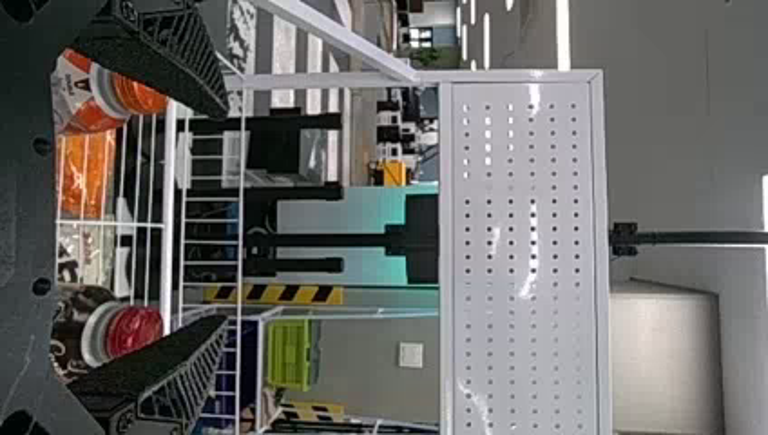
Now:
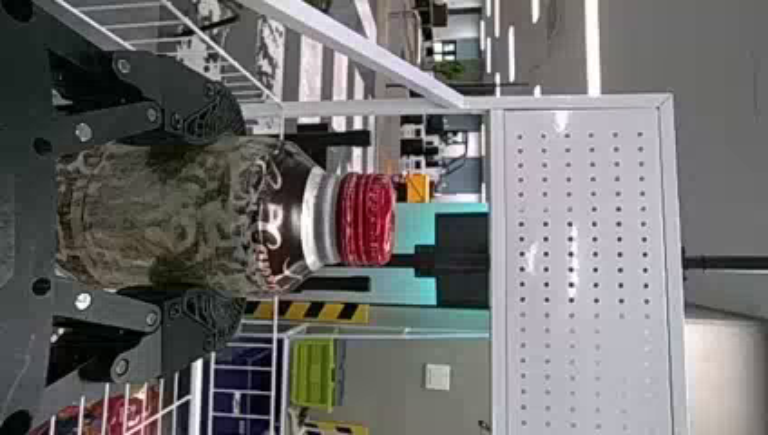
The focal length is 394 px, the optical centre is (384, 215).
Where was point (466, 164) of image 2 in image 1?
hidden
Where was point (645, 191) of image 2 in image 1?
[577, 157]
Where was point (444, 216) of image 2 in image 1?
[415, 197]
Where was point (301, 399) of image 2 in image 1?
[277, 379]
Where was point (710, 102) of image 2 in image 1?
[669, 89]
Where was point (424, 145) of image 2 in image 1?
[401, 133]
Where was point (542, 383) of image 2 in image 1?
[485, 331]
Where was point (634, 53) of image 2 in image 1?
[601, 41]
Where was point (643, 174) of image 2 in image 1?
[576, 142]
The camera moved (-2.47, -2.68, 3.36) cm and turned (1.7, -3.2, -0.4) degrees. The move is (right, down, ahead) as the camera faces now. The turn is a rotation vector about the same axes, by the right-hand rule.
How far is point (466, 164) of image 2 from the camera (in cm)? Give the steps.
Same point in image 1: hidden, so can't triangulate
Depth ≈ 905.6 cm
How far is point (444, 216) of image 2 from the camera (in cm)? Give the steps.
Same point in image 1: (415, 197)
Lens distortion: small
Corrected for the turn = (415, 197) rotated by (-1.7, 3.2, 0.4) degrees = (437, 209)
Shift in x = 437 - 444 = -7 px, too small to triangulate
Depth ≈ 145.1 cm
